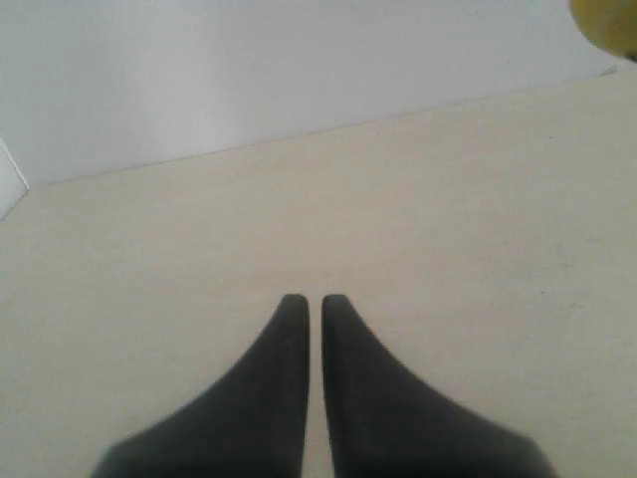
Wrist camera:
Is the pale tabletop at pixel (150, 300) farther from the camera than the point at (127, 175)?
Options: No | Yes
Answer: No
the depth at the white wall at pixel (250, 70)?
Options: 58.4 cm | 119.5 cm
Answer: 58.4 cm
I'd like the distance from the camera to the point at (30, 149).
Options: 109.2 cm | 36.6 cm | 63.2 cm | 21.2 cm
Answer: 63.2 cm
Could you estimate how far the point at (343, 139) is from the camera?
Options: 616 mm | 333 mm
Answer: 616 mm
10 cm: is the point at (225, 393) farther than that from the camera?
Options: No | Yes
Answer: No
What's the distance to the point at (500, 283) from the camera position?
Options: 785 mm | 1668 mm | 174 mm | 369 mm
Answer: 369 mm
